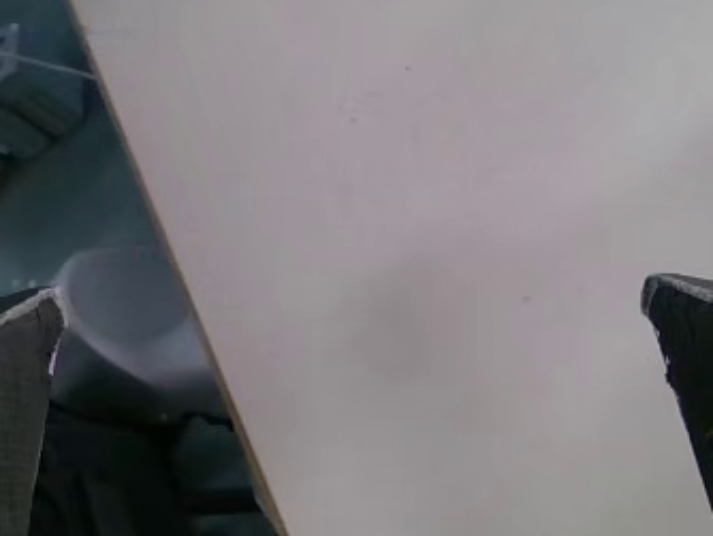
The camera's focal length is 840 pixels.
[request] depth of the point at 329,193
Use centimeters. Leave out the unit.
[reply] 21.6
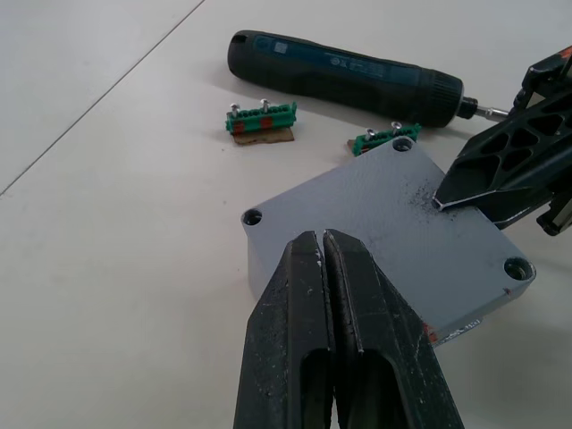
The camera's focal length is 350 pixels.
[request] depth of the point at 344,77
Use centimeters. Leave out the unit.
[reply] 24.0
